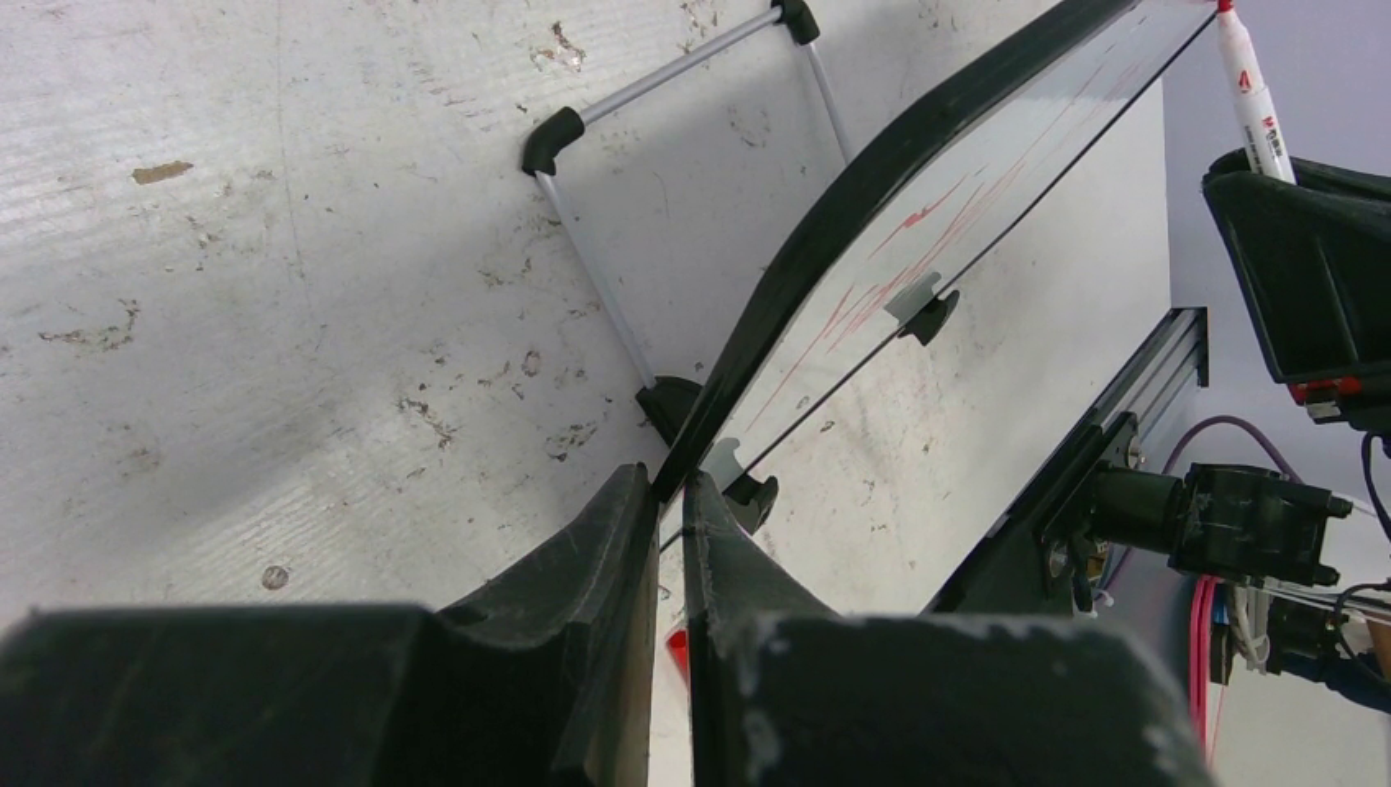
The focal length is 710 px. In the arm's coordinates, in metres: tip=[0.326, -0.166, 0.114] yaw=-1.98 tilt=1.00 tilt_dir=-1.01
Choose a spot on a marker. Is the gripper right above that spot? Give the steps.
Marker: at (1262, 135)
Spot straight below the gripper: (460, 424)
Gap right in the image ~ 0.217 m
Gap up in the image ~ 0.097 m
Image right, in the arm's axes = (cos(yaw), sin(yaw)) = (cos(-1.98), sin(-1.98)) = (-0.398, -0.917)
Image up, in the arm's axes = (-sin(yaw), cos(yaw)) = (0.917, -0.398)
Move = gap right * image right + gap up * image up = 0.217 * (-0.398, -0.917) + 0.097 * (0.917, -0.398) = (0.003, -0.238) m
New position = tip + move = (0.326, -0.166) + (0.003, -0.238) = (0.329, -0.404) m
Length of the move = sqrt(0.003**2 + (-0.238)**2) = 0.238 m
Lined up (within 0.02 m)? 0.238 >= 0.02, so no
